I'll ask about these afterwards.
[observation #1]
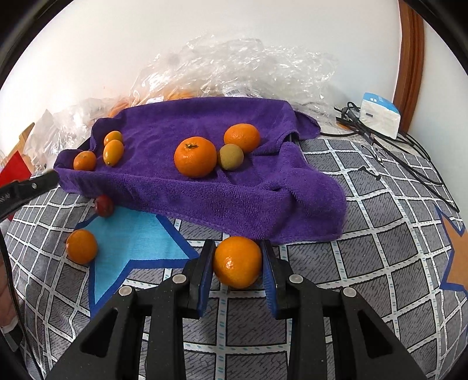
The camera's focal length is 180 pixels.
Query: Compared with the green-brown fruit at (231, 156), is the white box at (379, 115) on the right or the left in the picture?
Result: right
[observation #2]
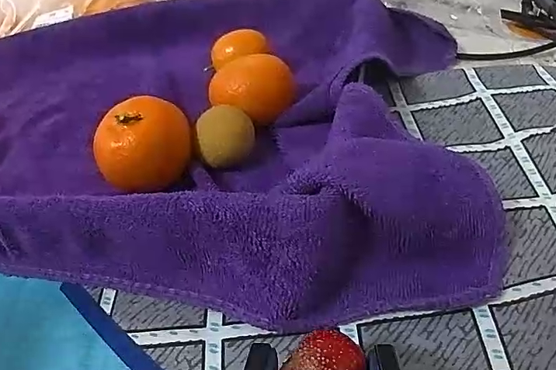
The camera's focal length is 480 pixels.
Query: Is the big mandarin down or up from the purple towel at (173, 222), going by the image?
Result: up
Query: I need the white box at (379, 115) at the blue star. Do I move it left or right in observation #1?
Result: left
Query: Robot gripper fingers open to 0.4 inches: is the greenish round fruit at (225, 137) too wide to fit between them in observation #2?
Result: yes
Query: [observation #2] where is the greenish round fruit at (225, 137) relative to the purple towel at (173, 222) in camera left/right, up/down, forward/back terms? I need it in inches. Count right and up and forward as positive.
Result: [0.2, 1.4, 1.9]
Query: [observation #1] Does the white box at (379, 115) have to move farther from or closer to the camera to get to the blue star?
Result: closer
